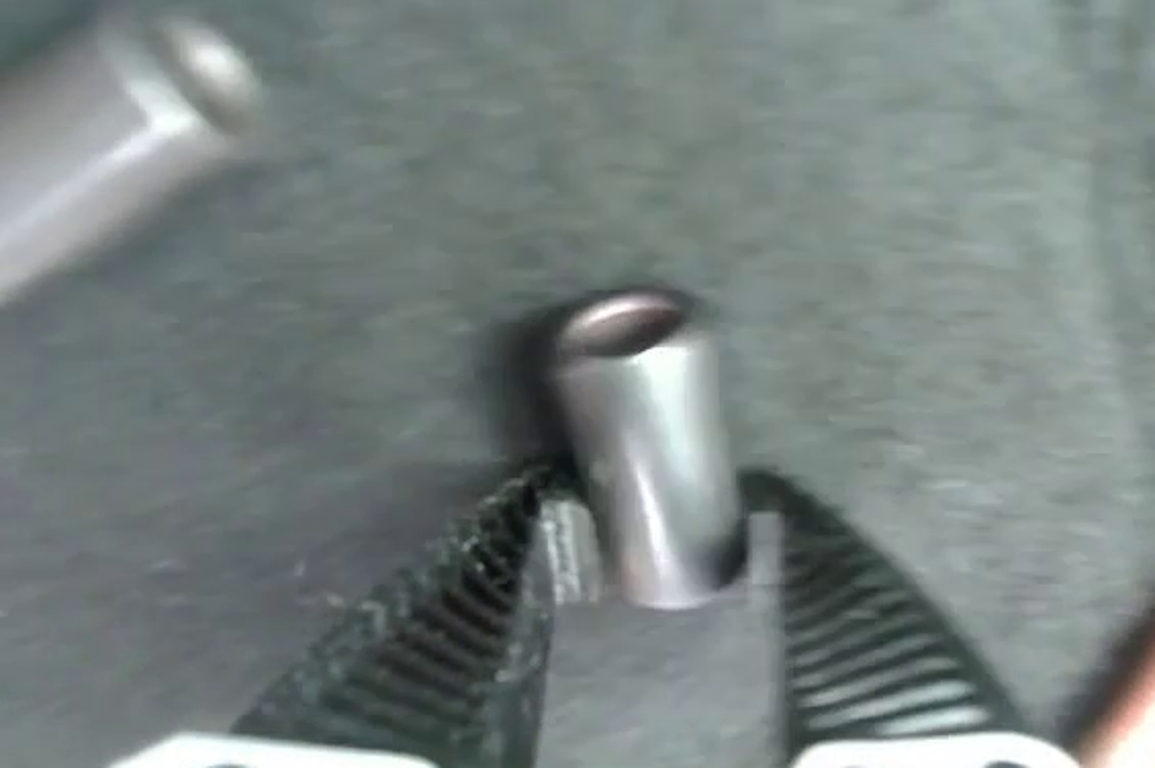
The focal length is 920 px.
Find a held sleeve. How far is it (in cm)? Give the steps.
Pixel: (644, 440)
Edges: (620, 292), (675, 608)
Size in pixels = sqrt((675 - 620)^2 + (608 - 292)^2) = 321 px
Physical size: about 4.1 cm
Distance from the camera = focal length * physical size / size in pixels = 920 * 4.1 / 321 = 11.8 cm
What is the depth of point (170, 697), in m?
0.145
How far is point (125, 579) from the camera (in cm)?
13.7
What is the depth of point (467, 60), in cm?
10.8
